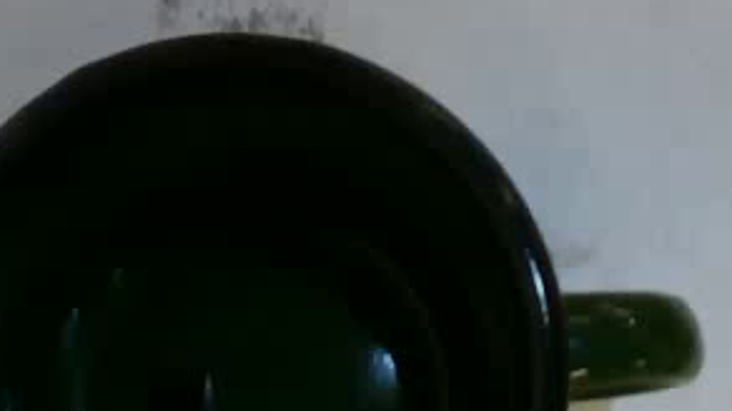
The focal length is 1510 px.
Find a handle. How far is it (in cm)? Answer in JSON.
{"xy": [630, 342], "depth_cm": 23.5}
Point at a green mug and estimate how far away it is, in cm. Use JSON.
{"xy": [231, 327], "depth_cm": 24.0}
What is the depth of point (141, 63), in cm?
21.0
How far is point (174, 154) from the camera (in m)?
0.23
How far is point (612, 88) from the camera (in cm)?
28.1
